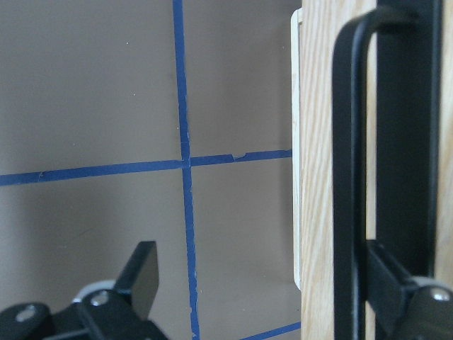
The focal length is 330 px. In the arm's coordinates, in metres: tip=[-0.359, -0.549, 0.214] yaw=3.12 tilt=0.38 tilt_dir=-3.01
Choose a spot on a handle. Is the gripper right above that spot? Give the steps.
Handle: pixel (386, 19)
Spot straight below the gripper: (174, 178)
Error right in the picture ≈ 0.038 m
Error up in the picture ≈ 0.099 m
Picture right, in the arm's axes = (cos(yaw), sin(yaw)) = (cos(3.12), sin(3.12)) = (-1.000, 0.022)
Picture up, in the arm's axes = (-sin(yaw), cos(yaw)) = (-0.022, -1.000)
Move = error right × picture right + error up × picture up = 0.038 × (-1.000, 0.022) + 0.099 × (-0.022, -1.000) = (-0.040, -0.098) m
Goal = tip + move = (-0.359, -0.549) + (-0.040, -0.098) = (-0.399, -0.647) m
Length of the move = √((-0.040)² + (-0.098)²) = 0.106 m
Lined up (within 0.02 m)? 0.106 ≥ 0.02, so no
